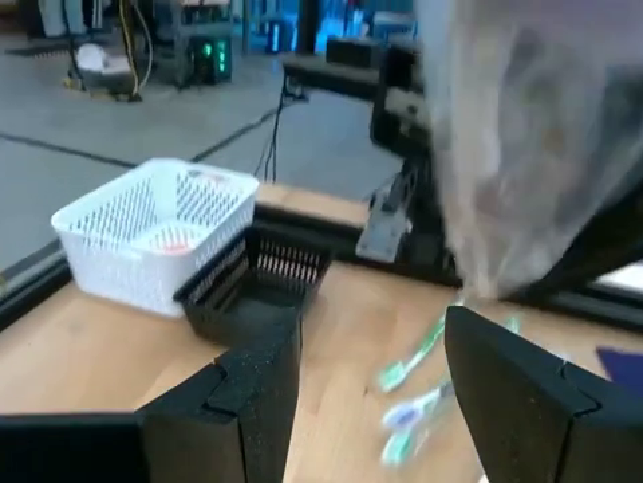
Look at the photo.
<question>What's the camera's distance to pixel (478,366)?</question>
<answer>0.09 m</answer>
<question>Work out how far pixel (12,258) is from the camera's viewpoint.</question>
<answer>1.83 m</answer>
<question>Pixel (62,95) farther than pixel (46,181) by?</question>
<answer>1.38 m</answer>
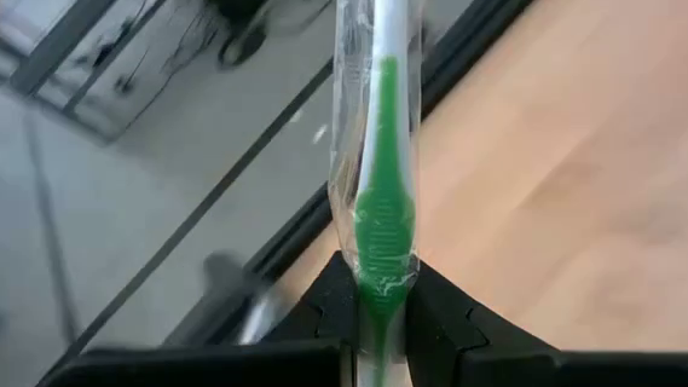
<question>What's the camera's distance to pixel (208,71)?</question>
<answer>2.19 m</answer>
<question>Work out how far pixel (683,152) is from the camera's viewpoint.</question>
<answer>0.24 m</answer>
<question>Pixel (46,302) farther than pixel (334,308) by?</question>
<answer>1.90 m</answer>
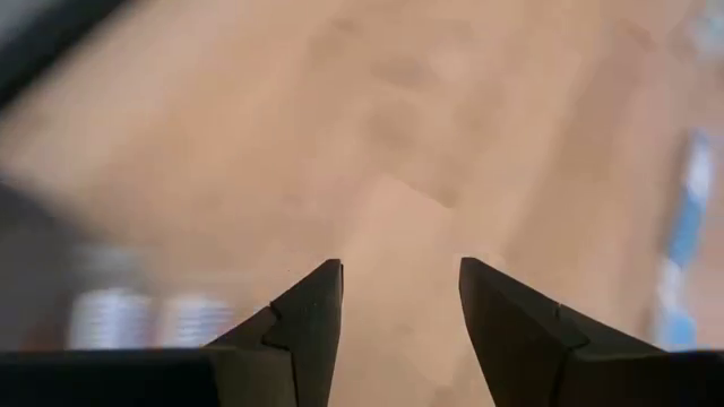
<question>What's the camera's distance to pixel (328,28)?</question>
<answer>0.26 m</answer>
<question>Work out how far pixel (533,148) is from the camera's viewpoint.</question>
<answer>0.26 m</answer>
